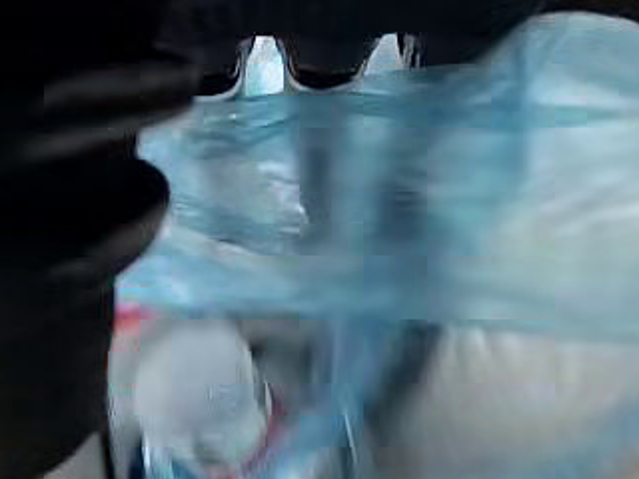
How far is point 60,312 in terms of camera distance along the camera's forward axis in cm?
5.5

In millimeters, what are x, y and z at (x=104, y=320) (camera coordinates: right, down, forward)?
(-23, 9, 63)

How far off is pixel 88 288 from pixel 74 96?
0.70 inches

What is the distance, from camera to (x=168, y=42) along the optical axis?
0.073m

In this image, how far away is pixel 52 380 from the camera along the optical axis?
0.192 feet

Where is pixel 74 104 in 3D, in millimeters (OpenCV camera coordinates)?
(-22, -12, 52)

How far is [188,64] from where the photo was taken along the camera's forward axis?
0.062 m

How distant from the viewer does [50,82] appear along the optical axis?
0.164 ft

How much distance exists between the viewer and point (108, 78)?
0.054 meters

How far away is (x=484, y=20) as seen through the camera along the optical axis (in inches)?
3.25

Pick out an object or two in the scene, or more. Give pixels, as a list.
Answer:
- blue film [618, 202]
- bottle [188, 394]

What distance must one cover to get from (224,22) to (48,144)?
35 mm

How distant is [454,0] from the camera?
0.260 feet
